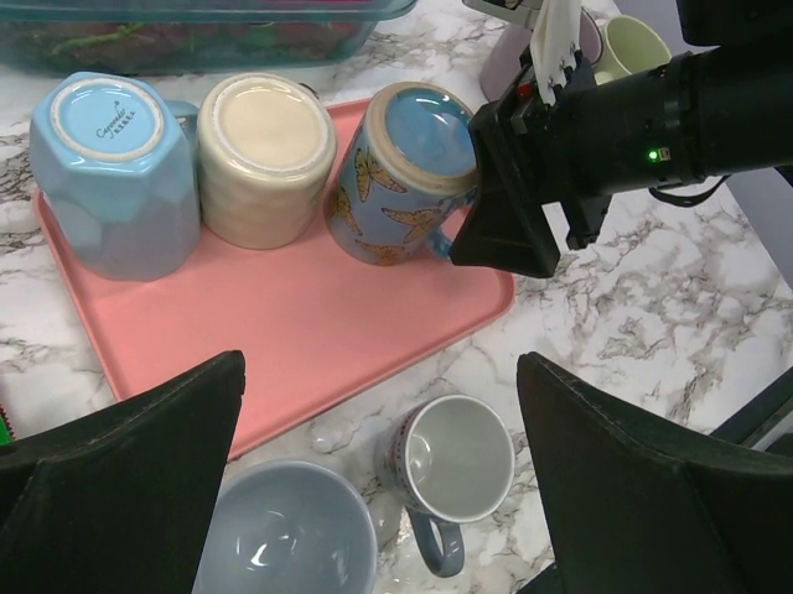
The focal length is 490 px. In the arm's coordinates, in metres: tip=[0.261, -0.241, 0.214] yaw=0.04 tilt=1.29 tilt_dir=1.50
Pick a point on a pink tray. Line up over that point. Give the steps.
Pink tray: at (324, 324)
Where the gripper would land: (281, 438)
Gap right in the image ≈ 0.022 m
Gap up in the image ≈ 0.081 m
Image right, in the arm's axes = (cos(yaw), sin(yaw)) = (cos(0.04), sin(0.04)) = (0.999, 0.040)
Image up, in the arm's axes = (-sin(yaw), cos(yaw)) = (-0.040, 0.999)
Move = gap right × image right + gap up × image up = 0.022 × (0.999, 0.040) + 0.081 × (-0.040, 0.999) = (0.019, 0.082) m
Target = tip + move = (0.261, -0.241) + (0.019, 0.082) = (0.280, -0.159) m
Distance to move = √(0.019² + 0.082²) = 0.084 m
Already lined up (within 0.02 m)? 0.084 ≥ 0.02, so no
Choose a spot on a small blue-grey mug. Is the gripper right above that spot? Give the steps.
Small blue-grey mug: at (409, 166)
Where the gripper would land: (281, 438)
Gap right in the image ≈ 0.043 m
Gap up in the image ≈ 0.143 m
Image right, in the arm's axes = (cos(yaw), sin(yaw)) = (cos(0.04), sin(0.04)) = (0.999, 0.040)
Image up, in the arm's axes = (-sin(yaw), cos(yaw)) = (-0.040, 0.999)
Move = gap right × image right + gap up × image up = 0.043 × (0.999, 0.040) + 0.143 × (-0.040, 0.999) = (0.037, 0.145) m
Target = tip + move = (0.261, -0.241) + (0.037, 0.145) = (0.298, -0.096) m
Distance to move = √(0.037² + 0.145²) = 0.150 m
Lined up (within 0.02 m)? 0.150 ≥ 0.02, so no
